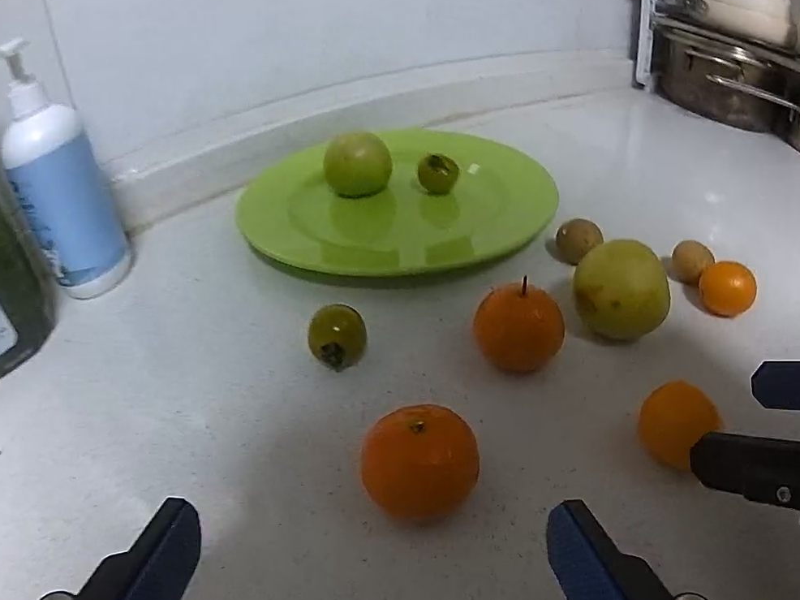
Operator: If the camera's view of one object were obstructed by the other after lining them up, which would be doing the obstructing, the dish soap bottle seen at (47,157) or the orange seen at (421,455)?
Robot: the orange
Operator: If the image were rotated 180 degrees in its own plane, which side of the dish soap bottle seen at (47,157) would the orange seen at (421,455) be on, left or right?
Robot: left
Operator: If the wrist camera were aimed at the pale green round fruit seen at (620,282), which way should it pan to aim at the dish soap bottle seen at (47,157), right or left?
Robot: left
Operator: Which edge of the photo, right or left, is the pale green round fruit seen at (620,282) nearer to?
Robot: right
